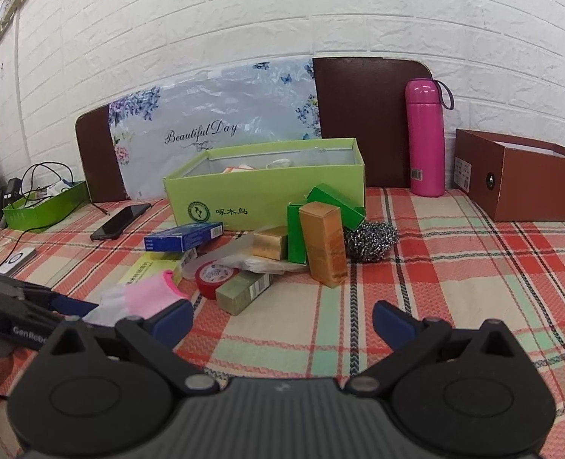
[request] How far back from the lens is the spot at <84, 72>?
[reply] About 51.6 cm
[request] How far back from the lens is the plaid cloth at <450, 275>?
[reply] About 25.5 cm
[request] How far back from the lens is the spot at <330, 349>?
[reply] About 20.2 cm
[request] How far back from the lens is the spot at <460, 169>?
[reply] About 42.5 cm
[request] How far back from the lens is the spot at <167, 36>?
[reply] About 45.6 cm
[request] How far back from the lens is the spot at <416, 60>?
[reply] About 39.7 cm
